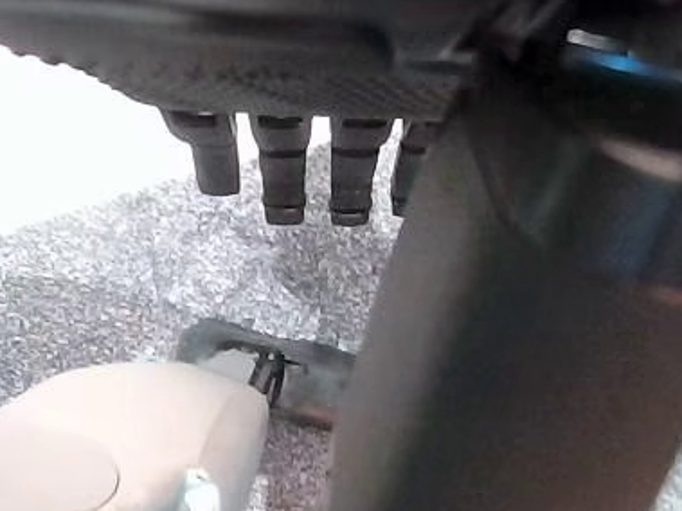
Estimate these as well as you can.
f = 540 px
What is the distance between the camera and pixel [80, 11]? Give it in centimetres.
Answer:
6.4
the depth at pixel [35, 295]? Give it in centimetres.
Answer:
47.0
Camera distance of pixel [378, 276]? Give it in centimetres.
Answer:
50.2
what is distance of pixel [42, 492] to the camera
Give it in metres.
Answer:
0.158
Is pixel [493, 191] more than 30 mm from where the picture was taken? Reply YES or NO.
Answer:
YES
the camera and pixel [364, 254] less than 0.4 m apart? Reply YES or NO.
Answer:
NO
